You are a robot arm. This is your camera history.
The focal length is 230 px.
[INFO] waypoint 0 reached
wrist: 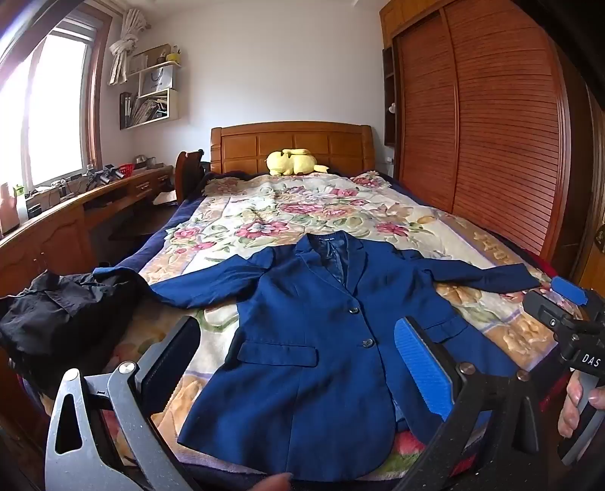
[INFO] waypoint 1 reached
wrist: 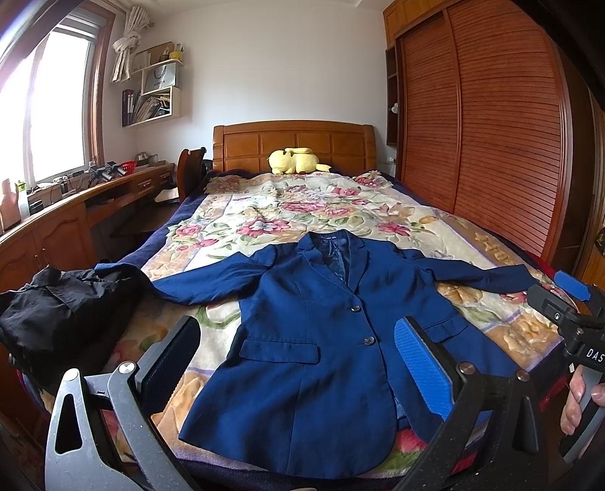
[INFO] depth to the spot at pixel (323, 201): 126.7 cm.
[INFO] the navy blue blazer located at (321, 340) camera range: 37.8 cm.
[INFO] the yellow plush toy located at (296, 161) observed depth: 164.3 cm.
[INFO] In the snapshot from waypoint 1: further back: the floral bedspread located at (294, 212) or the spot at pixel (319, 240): The floral bedspread located at (294, 212).
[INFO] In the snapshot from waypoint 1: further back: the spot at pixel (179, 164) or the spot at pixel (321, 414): The spot at pixel (179, 164).
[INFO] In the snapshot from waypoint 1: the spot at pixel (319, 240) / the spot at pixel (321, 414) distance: 56.5 cm.
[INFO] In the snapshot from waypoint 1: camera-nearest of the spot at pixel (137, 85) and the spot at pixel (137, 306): The spot at pixel (137, 306).
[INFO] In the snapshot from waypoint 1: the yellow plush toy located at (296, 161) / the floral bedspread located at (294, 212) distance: 75.3 cm.
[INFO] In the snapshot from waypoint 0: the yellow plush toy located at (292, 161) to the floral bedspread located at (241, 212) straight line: 75.8 cm.
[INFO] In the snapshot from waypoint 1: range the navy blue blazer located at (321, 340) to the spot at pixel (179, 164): 125.1 cm.
